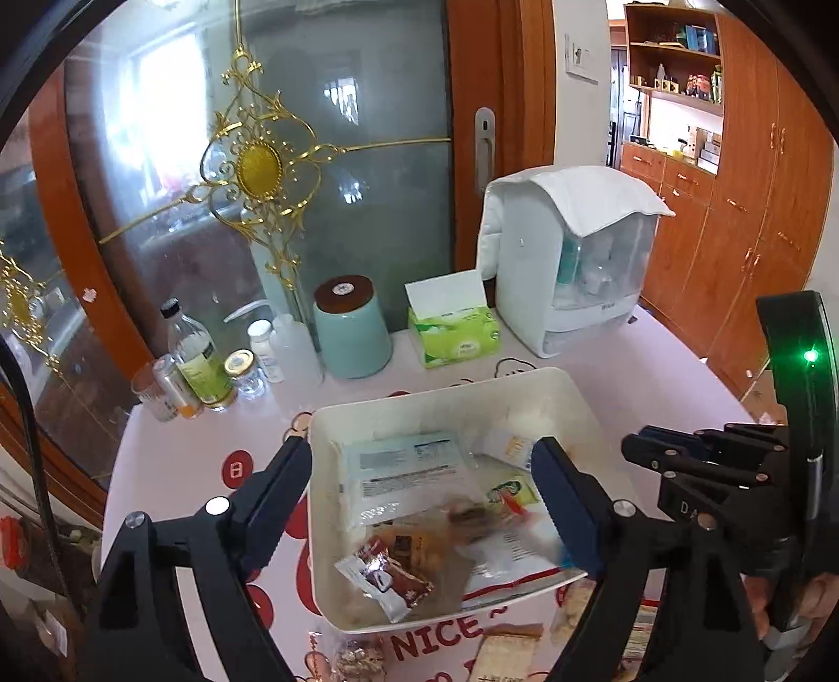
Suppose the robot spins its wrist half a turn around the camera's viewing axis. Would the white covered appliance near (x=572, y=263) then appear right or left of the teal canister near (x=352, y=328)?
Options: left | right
left
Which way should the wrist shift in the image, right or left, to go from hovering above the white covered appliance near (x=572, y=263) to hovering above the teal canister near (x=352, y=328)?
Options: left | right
left
